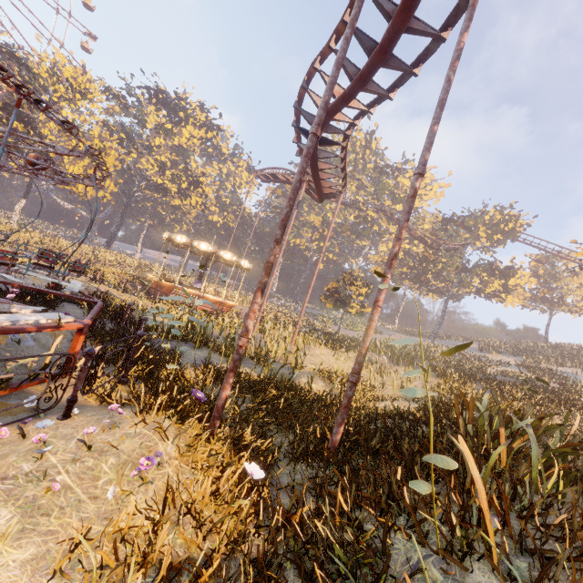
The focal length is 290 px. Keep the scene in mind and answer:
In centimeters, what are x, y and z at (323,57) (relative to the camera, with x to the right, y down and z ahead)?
(93, -675, 842)

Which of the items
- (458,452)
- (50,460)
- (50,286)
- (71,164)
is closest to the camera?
(50,460)

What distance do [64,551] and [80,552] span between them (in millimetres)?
138

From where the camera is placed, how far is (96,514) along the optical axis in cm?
303

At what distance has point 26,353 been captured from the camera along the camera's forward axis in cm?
591

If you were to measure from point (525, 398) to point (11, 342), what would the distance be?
20.1 m

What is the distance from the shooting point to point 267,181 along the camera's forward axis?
31.3m

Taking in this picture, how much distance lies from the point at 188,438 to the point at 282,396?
3733mm

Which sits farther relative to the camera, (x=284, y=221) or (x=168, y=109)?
(x=168, y=109)

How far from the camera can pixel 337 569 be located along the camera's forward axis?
8.71 feet

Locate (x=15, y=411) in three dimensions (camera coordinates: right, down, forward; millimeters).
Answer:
(-4151, 1804, 4391)

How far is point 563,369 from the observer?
1150 inches

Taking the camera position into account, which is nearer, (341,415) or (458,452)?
(458,452)

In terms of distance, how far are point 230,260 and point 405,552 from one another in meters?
23.2

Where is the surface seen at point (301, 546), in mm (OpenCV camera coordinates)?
(116, 2816, 3225)

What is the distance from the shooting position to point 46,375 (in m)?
5.20

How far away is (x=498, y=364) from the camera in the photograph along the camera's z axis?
91.1 ft

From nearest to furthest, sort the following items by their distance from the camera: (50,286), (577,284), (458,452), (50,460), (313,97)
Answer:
(50,460) < (458,452) < (313,97) < (50,286) < (577,284)

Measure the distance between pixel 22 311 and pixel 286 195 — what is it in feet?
186

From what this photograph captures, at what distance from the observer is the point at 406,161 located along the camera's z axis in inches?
2325

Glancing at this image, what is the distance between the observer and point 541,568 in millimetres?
2217

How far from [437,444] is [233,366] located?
3418 millimetres
